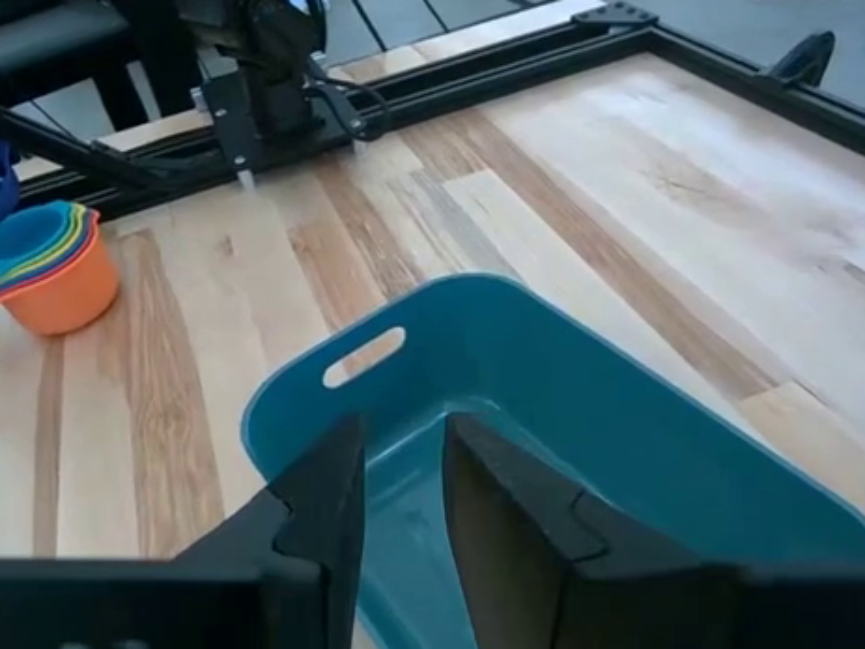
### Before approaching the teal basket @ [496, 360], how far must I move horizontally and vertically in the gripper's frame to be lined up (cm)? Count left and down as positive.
-6.4, 6.4

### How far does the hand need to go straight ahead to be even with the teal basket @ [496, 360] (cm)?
19.1

